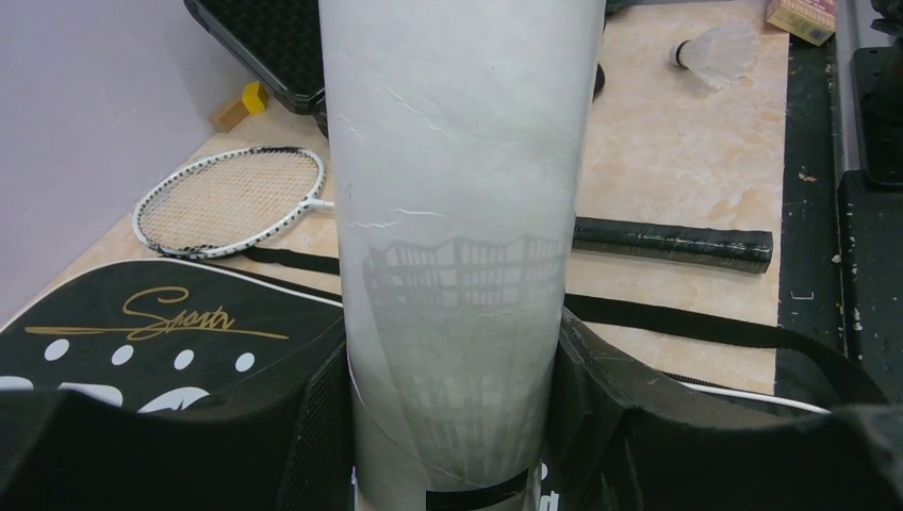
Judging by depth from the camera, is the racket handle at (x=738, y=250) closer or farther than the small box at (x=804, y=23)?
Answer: Closer.
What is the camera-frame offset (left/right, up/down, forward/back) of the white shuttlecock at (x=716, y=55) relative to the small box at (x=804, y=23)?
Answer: 11.9 cm left, 5.2 cm down, 3.8 cm back.
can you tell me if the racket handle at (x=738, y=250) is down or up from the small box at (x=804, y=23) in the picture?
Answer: Down.
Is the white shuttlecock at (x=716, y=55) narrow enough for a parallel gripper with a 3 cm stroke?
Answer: No.
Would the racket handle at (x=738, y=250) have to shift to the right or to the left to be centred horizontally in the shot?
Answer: Left.
